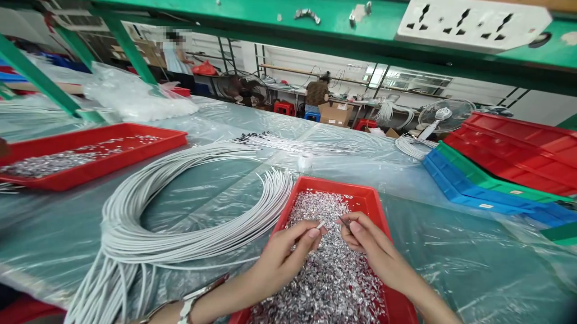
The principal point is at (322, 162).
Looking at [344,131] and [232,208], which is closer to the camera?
[232,208]

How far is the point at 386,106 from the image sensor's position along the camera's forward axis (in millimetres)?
2239

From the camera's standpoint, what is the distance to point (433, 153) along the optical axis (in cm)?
68.8

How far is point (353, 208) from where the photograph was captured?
0.424 m

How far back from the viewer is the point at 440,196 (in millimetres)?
543

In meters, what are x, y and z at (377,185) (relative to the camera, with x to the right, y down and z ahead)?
(0.206, 0.114, 0.533)

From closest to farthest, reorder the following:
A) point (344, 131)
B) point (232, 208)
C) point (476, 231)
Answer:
point (232, 208) → point (476, 231) → point (344, 131)

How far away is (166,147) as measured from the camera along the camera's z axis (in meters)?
0.535

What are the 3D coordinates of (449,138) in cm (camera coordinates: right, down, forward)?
(57.8, -15.0, 64.1)

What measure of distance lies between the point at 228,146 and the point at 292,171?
310 millimetres

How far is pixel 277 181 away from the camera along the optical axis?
0.460 meters

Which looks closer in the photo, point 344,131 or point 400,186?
point 400,186

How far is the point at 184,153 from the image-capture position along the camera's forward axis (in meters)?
0.481

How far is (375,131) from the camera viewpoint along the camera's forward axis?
166.3cm

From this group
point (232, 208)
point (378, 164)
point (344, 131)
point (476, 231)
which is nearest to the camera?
point (232, 208)

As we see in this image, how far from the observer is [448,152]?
60.8 cm

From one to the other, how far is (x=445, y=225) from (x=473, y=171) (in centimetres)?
26.0

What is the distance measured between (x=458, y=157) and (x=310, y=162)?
57.9cm

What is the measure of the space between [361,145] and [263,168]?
582 millimetres

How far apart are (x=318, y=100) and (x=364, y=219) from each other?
8.324 feet

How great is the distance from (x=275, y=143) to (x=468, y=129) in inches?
33.01

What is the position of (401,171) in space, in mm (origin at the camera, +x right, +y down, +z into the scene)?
(365, 53, 655)

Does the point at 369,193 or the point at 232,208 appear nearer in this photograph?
the point at 232,208
